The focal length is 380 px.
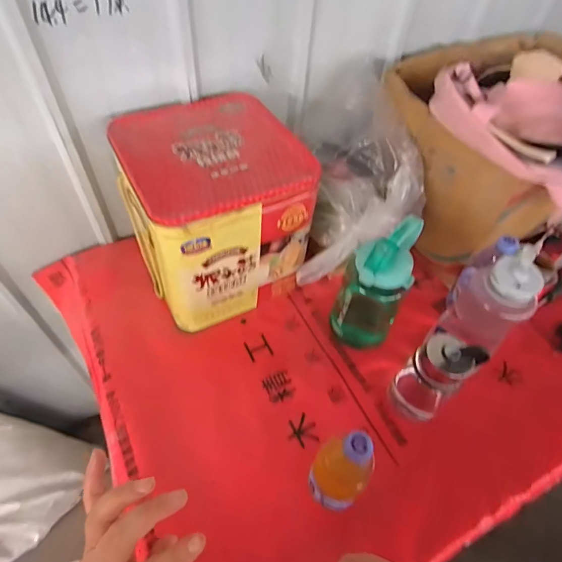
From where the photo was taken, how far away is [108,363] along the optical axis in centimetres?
66.2

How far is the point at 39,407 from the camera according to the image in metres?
1.173

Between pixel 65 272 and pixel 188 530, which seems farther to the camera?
pixel 65 272

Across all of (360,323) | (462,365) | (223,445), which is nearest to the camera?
(462,365)

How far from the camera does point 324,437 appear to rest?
61.2 cm

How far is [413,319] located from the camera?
86.3 centimetres

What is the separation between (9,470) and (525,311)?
4.256ft

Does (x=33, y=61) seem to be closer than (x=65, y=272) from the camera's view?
Yes

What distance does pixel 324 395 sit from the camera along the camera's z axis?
0.665 metres

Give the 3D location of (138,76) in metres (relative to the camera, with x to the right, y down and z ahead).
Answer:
(-0.235, -0.337, 0.634)

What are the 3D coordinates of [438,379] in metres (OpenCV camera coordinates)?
(0.220, 0.138, 0.536)

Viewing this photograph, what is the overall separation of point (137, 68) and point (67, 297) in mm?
453

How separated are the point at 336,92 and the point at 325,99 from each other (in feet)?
0.085

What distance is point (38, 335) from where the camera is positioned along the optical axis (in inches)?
43.90

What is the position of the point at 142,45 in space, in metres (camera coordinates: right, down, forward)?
(-0.218, -0.369, 0.602)

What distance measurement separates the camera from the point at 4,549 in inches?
42.94

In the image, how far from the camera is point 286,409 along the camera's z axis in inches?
25.27

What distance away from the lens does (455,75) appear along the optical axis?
22.81 inches

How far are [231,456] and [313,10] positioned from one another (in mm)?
776

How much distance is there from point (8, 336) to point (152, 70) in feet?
2.785

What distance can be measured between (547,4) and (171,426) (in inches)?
50.24

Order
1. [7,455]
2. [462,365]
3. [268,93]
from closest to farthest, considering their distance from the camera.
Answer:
[462,365] < [268,93] < [7,455]

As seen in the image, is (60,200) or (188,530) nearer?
(188,530)
